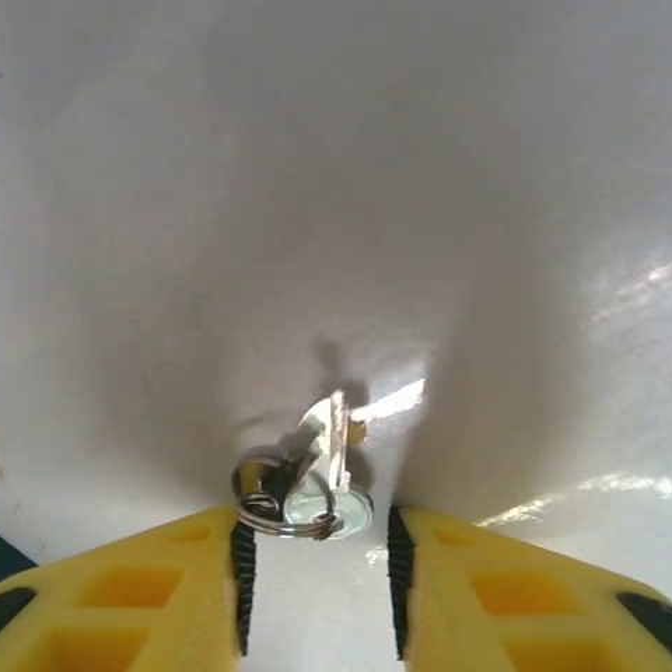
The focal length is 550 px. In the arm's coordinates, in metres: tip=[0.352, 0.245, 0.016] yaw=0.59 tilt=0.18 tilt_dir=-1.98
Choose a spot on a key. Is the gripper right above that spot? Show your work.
Key: at (326, 448)
Spot straight below the gripper: (324, 532)
Error right in the picture ≈ 0.001 m
Error up in the picture ≈ 0.019 m
Picture right, in the arm's axes = (cos(yaw), sin(yaw)) = (cos(0.59), sin(0.59)) = (0.831, 0.556)
Picture up, in the arm's axes = (-sin(yaw), cos(yaw)) = (-0.556, 0.831)
Move = error right × picture right + error up × picture up = 0.001 × (0.831, 0.556) + 0.019 × (-0.556, 0.831) = (-0.010, 0.016) m
Target = tip + move = (0.352, 0.245) + (-0.010, 0.016) = (0.342, 0.261) m
Length of the move = √((-0.010)² + 0.016²) = 0.019 m
Lined up (within 0.02 m)? 0.019 < 0.02, so yes
